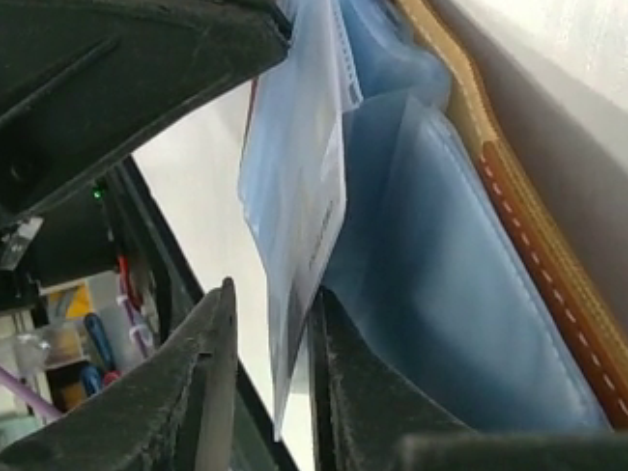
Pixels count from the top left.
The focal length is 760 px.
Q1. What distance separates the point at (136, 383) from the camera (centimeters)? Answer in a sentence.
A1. Measured from the camera, the point at (136, 383) is 10 cm away.

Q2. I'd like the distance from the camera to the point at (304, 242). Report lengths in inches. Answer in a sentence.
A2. From where the picture was taken, the point at (304, 242) is about 5 in away.

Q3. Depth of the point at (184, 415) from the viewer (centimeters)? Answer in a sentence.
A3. The range from the camera to the point at (184, 415) is 9 cm.

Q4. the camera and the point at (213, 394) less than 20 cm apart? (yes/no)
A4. yes

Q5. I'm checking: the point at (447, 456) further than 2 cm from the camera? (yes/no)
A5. yes

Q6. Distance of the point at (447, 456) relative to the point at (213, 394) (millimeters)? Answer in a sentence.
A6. The distance separating the point at (213, 394) and the point at (447, 456) is roughly 88 mm.

